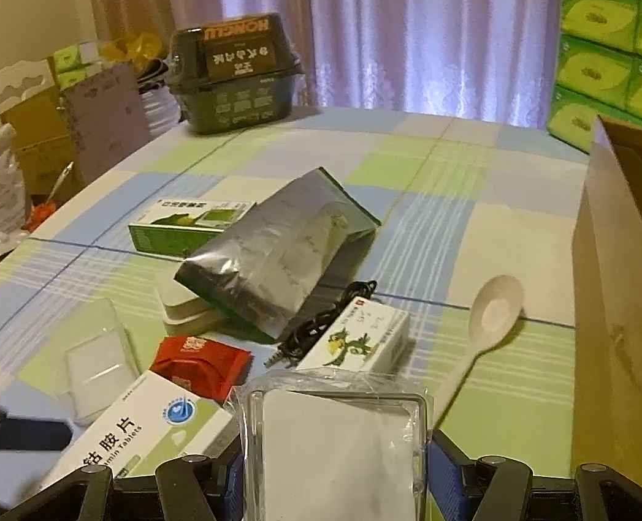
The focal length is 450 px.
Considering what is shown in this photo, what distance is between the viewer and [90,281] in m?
0.391

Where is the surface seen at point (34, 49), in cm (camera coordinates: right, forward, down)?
(-115.9, 146.2, -90.6)

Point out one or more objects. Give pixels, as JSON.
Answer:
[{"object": "clear tray", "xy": [341, 468]}]

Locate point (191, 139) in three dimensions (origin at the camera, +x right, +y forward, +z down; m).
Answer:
(-0.199, 0.676, -0.191)

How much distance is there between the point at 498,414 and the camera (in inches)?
9.50

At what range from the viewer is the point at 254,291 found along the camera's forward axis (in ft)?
0.991

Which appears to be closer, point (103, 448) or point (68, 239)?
point (103, 448)

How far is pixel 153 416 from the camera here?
0.750 feet

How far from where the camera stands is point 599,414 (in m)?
0.173

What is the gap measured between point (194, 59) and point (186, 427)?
1.800 feet

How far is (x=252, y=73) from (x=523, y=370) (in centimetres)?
55.2

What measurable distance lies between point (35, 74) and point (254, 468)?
66.28 inches

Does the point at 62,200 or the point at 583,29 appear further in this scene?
the point at 62,200

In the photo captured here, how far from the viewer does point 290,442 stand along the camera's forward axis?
116 mm

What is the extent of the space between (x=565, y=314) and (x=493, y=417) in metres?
0.117

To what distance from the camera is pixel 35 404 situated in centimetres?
27.0

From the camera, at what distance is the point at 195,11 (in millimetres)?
1490

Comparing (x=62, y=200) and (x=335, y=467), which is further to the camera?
(x=62, y=200)
